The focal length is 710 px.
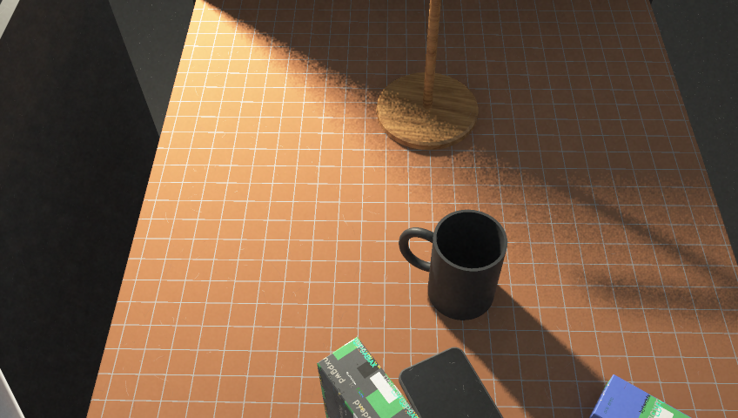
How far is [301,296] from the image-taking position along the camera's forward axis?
2.462ft

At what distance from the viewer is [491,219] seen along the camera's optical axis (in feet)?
2.256

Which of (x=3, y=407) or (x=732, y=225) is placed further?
(x=732, y=225)

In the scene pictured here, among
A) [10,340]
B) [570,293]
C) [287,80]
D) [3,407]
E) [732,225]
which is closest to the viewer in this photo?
[3,407]

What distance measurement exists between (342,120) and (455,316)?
308 mm

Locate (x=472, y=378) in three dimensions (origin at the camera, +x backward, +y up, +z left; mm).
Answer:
(-685, -164, -100)

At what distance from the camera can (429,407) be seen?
668 mm

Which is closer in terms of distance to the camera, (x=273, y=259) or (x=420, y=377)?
(x=420, y=377)

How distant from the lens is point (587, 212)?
0.811 metres

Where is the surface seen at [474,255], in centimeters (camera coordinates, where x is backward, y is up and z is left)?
(-75.0, -4.9, -11.2)

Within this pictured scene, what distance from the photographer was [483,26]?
1.005 metres

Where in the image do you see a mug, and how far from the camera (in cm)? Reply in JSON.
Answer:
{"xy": [464, 249], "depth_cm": 74.7}

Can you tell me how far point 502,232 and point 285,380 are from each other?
256 millimetres

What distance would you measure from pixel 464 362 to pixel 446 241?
4.81 inches

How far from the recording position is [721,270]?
763 millimetres

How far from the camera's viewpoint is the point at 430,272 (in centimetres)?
71.5

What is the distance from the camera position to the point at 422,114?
2.905 ft

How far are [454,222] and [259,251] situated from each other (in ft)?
0.735
